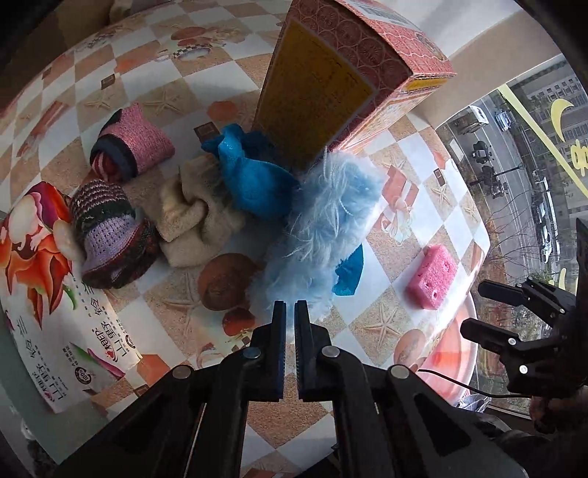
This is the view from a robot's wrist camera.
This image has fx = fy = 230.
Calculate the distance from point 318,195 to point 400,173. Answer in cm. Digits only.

18.1

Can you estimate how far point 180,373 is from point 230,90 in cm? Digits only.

24.9

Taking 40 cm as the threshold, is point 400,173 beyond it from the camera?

No.

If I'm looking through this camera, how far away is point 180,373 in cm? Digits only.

6.4

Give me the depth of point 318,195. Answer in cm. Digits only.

12.2

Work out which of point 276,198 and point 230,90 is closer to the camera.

point 276,198

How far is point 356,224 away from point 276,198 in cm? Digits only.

5.1

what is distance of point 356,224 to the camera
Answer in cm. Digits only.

12.9

